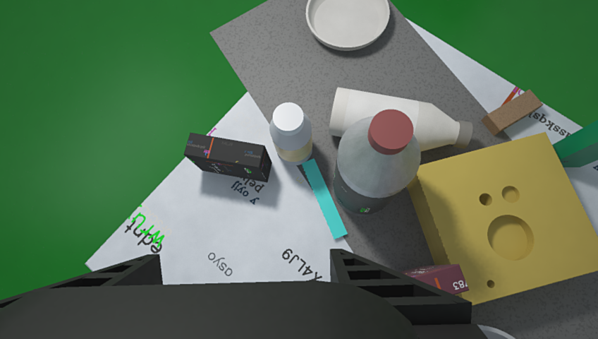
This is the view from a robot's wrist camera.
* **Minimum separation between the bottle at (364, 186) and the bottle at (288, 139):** 3.8 cm
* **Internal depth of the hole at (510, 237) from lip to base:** 1.3 cm
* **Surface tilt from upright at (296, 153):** 0°
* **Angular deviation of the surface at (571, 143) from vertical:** 0°
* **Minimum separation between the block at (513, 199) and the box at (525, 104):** 2.1 cm
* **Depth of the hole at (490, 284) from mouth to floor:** 1.0 cm
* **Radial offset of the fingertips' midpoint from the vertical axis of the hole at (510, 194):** 23.4 cm
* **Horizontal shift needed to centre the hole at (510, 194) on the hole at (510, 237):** 4.3 cm
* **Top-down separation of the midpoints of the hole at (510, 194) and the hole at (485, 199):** 2.6 cm
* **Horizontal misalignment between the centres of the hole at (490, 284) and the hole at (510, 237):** 5.0 cm
